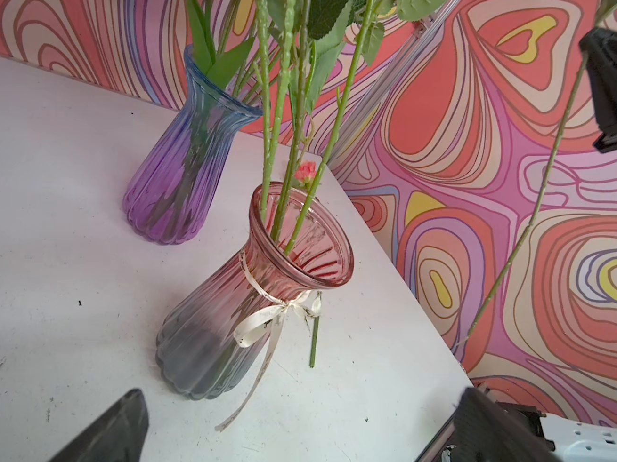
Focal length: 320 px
State whether the fingertips appear to the right or left of the cream ribbon located at column 265, row 321 in the image.
right
Pretend the robot grabs the purple vase located at column 171, row 189 and brings it to the cream ribbon located at column 265, row 321. Does the gripper carry it left or right in the frame?
right
Looking at this image, is the gripper to the left of the pink vase located at column 202, row 362? True or false?
false
The purple vase located at column 171, row 189 is fixed in place. Closer to the camera or farther from it: which way does the cream ribbon located at column 265, row 321 have to go to reach it?
farther
Toward the cream ribbon located at column 265, row 321, does the purple vase located at column 171, row 189 need to move up or down in the image?
down
relative to the purple vase located at column 171, row 189, is the pink vase located at column 202, row 362 down or up in the photo
down
